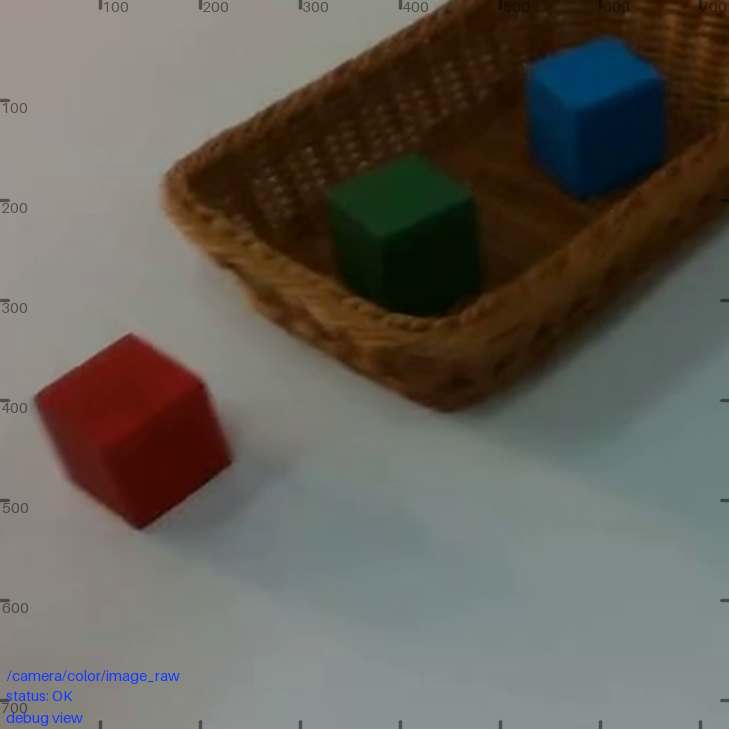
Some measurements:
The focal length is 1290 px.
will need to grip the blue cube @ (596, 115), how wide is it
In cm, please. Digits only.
6.9
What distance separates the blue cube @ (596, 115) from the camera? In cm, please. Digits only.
61.1
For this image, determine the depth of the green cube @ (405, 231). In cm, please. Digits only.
54.8
